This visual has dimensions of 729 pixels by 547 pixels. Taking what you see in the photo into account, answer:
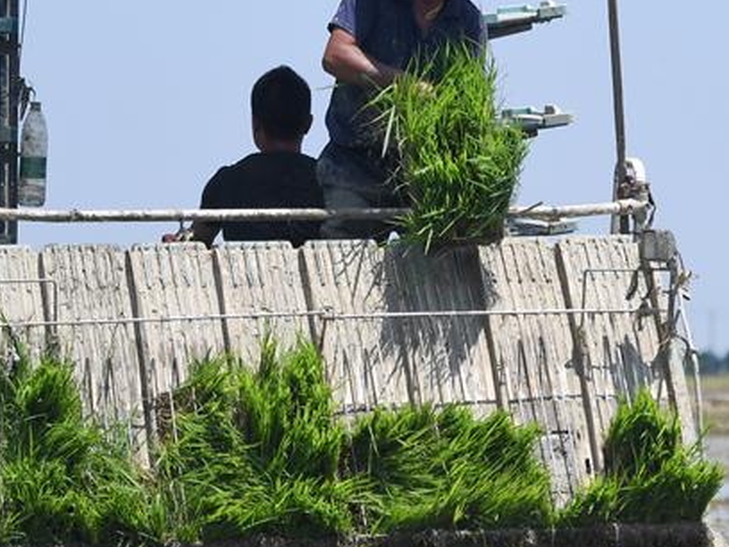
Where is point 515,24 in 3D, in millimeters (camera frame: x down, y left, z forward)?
(-1187, -718, 22018)

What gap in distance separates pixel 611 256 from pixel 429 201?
44.7 inches

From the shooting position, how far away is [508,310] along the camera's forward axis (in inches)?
721

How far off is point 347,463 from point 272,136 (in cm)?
338

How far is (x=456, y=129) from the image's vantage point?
1805 cm

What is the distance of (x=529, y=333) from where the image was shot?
18339mm

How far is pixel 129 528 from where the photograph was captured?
16475 millimetres

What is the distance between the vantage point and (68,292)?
17.3 meters

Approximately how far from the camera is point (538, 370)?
1823cm

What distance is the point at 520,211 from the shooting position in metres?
18.6

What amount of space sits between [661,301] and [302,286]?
1.68m

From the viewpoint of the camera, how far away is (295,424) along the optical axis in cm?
1681

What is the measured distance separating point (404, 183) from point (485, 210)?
37 cm

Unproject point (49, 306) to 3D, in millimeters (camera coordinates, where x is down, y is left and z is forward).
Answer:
(122, 1167, 17191)

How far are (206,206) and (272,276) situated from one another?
5.93 ft

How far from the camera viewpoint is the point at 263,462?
16.8 metres

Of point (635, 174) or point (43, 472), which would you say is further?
point (635, 174)

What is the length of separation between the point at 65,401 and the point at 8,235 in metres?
2.72

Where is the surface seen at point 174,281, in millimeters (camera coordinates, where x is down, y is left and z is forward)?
(30, 722, 17598)
